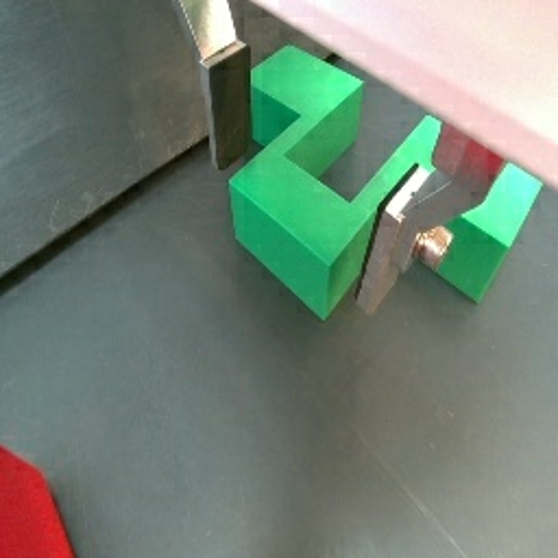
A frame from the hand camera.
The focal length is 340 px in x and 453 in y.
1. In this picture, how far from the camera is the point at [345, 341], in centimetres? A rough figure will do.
That's 15 centimetres.
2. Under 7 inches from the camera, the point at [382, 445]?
Yes.
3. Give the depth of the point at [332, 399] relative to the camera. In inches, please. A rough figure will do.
The point at [332, 399] sits about 6 inches away.
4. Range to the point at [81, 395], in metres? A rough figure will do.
The depth is 0.15 metres.
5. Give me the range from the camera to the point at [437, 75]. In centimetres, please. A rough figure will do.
It's roughly 6 centimetres from the lens.
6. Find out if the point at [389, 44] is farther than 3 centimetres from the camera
Yes.
